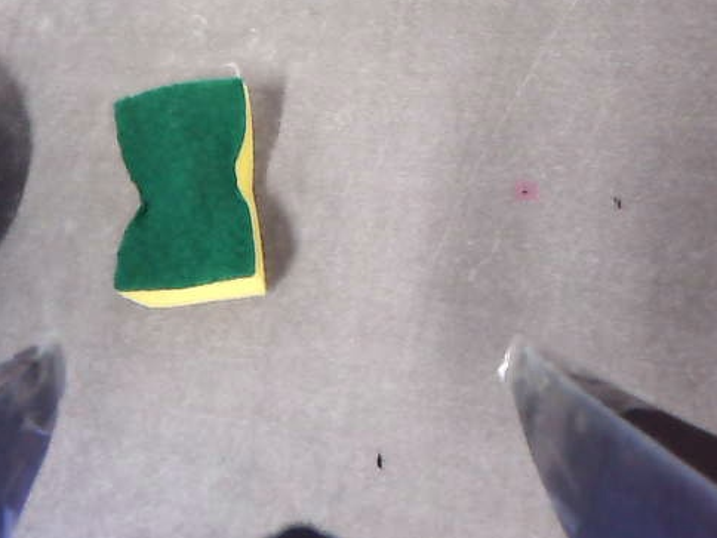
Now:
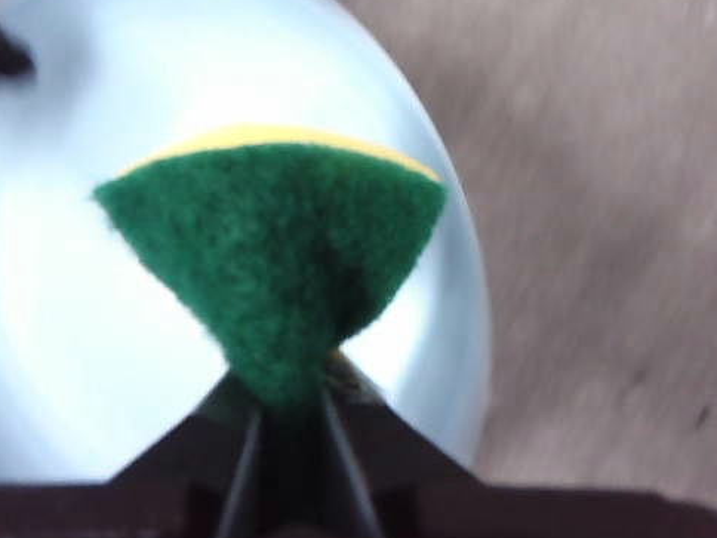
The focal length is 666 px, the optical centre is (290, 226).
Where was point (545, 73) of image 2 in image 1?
[54, 5]
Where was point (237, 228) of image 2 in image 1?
moved
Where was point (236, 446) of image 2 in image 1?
on the gripper
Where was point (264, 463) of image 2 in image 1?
on the gripper
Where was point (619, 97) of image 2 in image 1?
[102, 2]
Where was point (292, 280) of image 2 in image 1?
moved
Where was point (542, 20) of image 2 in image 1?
out of view
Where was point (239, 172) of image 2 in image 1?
moved
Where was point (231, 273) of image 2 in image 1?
moved
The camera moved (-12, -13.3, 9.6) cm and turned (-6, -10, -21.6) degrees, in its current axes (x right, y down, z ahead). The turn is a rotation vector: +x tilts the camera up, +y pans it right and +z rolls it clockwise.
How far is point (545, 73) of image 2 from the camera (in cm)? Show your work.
Same point in image 1: (54, 5)
Lens distortion: small
Without the rotation = (54, 5) rotated by (6, 10, 21.6) degrees = (278, -117)
Parallax in x = 278 - 545 = -267 px
Pixels from centre = 278 - 290 = -12 px
Depth = (focal length × move right - pixels from centre × move ahead) / parallax = (666 × (-12) - (-12) × 9.6) / (-267) = (-7992 - (-115.2)) / (-267) = -7876.8 / (-267) = 29.5 cm
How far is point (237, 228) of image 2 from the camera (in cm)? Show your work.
Same point in image 1: it moved, so can't triangulate
Depth ≈ 9.9 cm
